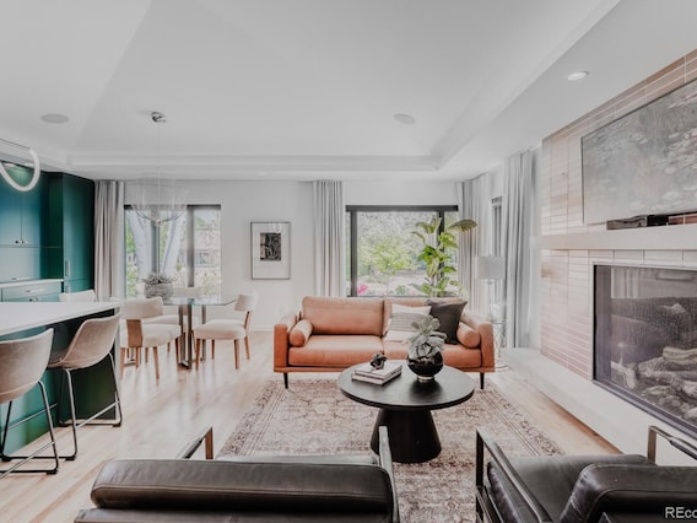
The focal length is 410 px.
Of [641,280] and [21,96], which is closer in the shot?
[641,280]

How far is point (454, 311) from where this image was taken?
389 centimetres

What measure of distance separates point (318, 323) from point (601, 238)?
261cm

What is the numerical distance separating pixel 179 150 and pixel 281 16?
10.1ft

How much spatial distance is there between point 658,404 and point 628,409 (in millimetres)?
166

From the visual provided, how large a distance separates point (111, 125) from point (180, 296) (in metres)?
2.16

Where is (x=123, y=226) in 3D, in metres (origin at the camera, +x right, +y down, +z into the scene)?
(-3.44, -0.53, 6.33)

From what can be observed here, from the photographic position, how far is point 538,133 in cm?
373

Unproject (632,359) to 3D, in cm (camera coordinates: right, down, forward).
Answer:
(196, 67, 282)

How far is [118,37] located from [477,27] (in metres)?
2.72

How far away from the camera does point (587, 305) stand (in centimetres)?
328

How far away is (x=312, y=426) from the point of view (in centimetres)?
295

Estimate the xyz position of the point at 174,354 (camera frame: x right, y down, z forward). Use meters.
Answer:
(-2.06, 1.10, 4.93)

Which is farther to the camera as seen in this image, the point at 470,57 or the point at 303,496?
the point at 470,57

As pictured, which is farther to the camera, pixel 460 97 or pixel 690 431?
pixel 460 97

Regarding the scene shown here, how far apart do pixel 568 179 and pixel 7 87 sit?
16.5 feet

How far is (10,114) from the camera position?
4.16 meters

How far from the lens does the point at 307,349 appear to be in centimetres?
362

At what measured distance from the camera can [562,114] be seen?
3219 millimetres

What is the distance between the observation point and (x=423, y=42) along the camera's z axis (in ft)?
9.14

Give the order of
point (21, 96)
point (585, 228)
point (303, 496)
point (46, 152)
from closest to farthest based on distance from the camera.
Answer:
point (303, 496)
point (585, 228)
point (21, 96)
point (46, 152)

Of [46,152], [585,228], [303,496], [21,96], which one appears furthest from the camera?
[46,152]

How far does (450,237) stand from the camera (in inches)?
235
